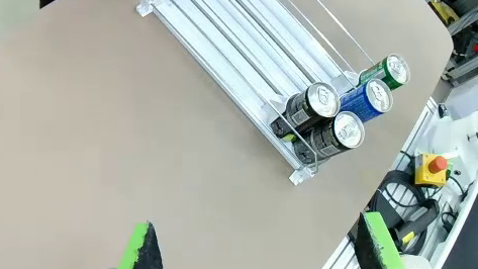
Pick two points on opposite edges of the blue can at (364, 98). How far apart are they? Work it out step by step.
Real size ~ 5.0 cm
Edge pixels: (358, 86), (374, 117)
Apparent size = sqrt((374 - 358)**2 + (117 - 86)**2) = 35 px
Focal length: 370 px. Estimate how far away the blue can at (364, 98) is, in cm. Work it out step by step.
Distance = focal length * real size / apparent size = 370 * 5.0 / 35 = 52.9 cm
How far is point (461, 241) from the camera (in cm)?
78.8
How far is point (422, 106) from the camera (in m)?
0.745
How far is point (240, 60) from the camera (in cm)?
59.1
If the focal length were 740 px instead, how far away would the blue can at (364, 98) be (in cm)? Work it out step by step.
Distance = focal length * real size / apparent size = 740 * 5.0 / 35 = 105.7 cm
